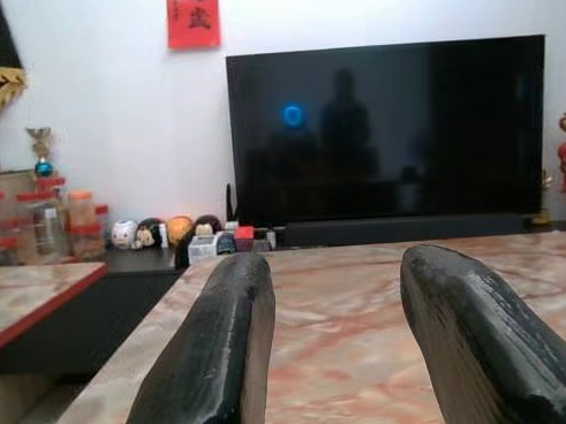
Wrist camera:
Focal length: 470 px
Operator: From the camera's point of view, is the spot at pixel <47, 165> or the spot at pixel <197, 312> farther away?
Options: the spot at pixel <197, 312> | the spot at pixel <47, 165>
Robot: the spot at pixel <47, 165>
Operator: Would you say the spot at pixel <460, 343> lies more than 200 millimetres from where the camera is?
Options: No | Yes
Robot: No
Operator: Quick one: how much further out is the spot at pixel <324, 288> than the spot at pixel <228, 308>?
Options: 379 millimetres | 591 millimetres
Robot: 591 millimetres
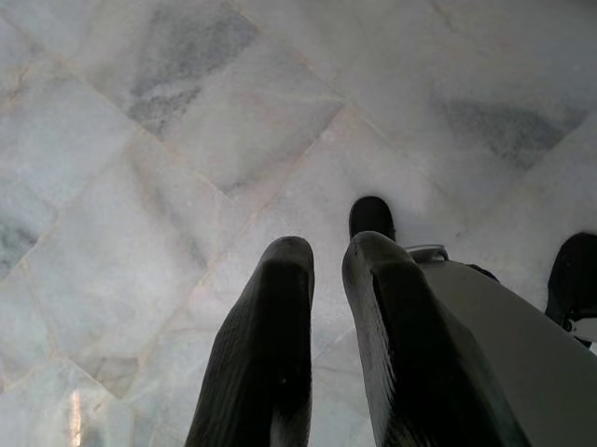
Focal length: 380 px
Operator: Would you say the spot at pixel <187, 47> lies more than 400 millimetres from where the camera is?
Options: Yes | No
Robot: Yes
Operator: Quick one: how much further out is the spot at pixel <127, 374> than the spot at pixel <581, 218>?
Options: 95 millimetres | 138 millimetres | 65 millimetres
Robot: 138 millimetres
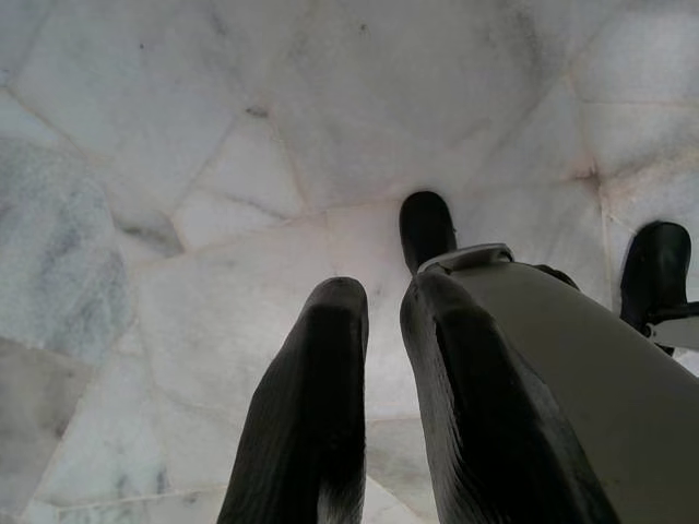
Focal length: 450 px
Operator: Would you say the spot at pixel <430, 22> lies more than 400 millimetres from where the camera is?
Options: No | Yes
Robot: Yes
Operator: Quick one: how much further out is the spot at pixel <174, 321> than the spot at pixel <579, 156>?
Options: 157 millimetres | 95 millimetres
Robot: 95 millimetres
